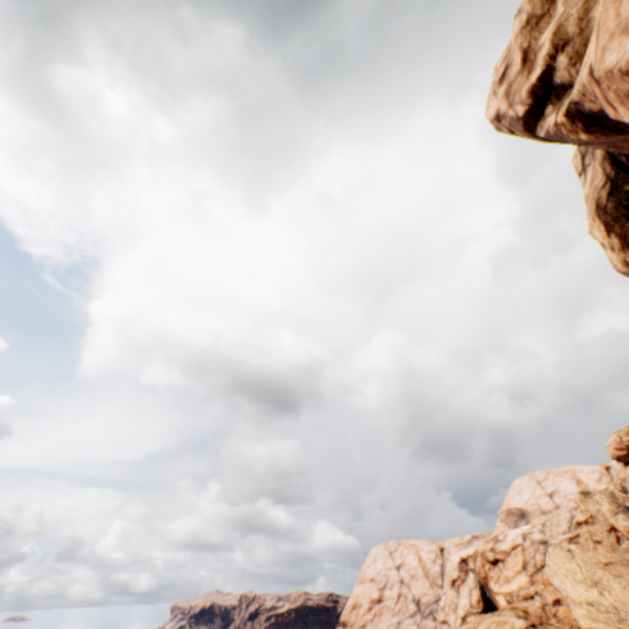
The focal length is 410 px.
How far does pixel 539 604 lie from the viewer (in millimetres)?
52415

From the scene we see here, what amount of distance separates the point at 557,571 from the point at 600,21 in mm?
61512

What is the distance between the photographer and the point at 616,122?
6100mm

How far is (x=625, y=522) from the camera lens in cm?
3788

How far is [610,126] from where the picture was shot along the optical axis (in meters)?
6.22

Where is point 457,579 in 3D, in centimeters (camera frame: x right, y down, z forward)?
(2608, 4904, 7161)

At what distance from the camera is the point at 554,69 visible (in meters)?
7.08

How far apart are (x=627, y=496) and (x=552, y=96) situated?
148 feet

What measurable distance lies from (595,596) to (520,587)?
68.7ft

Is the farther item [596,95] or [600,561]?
[600,561]

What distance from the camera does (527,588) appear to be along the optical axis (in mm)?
59534

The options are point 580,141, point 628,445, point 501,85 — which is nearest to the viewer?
point 580,141

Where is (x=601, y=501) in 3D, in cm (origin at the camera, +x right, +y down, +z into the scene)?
(3037, 2025, 4300)

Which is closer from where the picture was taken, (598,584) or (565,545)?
(598,584)

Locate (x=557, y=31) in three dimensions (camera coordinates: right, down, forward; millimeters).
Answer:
(3753, -4314, 6983)

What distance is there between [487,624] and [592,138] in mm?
63744

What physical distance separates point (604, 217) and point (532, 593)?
215 feet

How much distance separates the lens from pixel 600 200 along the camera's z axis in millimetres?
8952

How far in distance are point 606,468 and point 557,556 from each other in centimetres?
4036

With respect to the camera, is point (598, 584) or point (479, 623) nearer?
point (598, 584)

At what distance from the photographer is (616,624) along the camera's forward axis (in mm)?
39388

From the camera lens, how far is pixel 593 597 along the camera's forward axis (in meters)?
42.8

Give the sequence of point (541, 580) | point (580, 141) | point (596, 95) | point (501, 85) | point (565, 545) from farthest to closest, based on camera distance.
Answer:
point (541, 580), point (565, 545), point (501, 85), point (580, 141), point (596, 95)
